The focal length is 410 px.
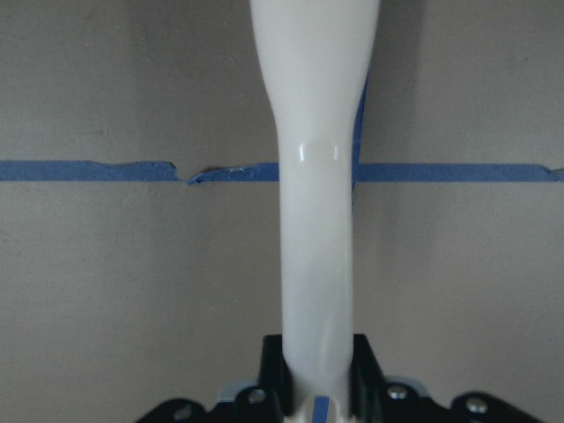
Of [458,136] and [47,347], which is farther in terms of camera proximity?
[47,347]

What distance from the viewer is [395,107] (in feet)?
0.623

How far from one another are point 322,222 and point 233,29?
9.3 cm

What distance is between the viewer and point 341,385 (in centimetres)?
14.5

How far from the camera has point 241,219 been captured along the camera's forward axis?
207mm

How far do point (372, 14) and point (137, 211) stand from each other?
13.7 cm

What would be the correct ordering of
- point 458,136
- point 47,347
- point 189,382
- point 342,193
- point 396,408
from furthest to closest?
1. point 189,382
2. point 47,347
3. point 458,136
4. point 342,193
5. point 396,408

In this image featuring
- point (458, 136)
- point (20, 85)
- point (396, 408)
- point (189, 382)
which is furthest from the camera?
point (189, 382)

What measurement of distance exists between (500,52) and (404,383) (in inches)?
6.00

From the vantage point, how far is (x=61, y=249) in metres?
0.205

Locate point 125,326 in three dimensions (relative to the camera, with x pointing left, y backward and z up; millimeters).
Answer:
(88, -229, -64)

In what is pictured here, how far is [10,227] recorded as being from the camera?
0.650 feet

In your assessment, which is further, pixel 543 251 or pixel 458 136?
pixel 543 251

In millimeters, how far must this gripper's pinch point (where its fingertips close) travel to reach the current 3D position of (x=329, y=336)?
25

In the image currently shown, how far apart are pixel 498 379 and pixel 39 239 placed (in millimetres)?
292

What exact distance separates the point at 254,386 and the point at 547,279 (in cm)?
20.7

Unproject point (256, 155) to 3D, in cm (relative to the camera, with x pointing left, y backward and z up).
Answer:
(1.2, -19.4, 2.7)

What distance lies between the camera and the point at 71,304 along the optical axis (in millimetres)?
219

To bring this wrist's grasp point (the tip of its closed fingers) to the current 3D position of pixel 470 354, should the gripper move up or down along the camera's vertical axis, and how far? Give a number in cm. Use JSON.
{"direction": "down", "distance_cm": 3.3}

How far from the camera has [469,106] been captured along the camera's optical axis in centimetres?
19.3

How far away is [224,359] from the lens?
0.804ft

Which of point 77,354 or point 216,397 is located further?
point 216,397

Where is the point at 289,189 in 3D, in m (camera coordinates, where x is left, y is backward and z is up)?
(-0.002, -0.139, 0.008)

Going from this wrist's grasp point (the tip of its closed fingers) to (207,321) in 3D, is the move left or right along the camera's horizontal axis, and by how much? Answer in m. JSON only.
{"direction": "left", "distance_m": 0.055}

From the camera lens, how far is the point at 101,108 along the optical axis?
0.179 m

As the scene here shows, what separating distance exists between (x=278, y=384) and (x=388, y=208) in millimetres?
117

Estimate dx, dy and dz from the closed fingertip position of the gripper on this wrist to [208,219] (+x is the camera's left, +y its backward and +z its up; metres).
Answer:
(0.050, -0.045, 0.054)
